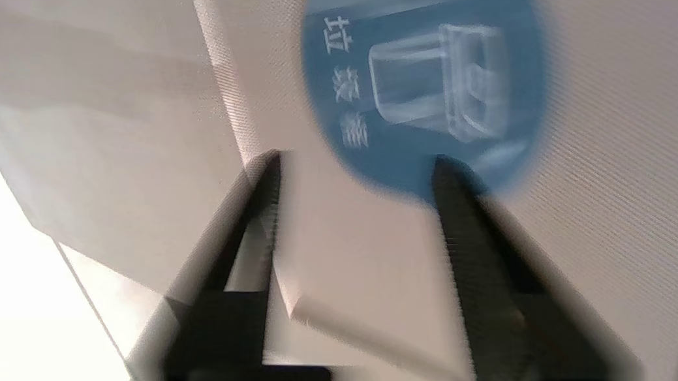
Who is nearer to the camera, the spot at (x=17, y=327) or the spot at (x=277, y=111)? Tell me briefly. That would be the spot at (x=277, y=111).
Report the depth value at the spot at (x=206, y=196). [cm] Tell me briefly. Around 26.7 centimetres.
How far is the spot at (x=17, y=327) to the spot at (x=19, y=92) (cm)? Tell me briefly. Looks like 44.3 centimetres.
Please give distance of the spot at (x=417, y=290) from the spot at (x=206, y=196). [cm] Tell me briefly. That's roughly 14.4 centimetres.
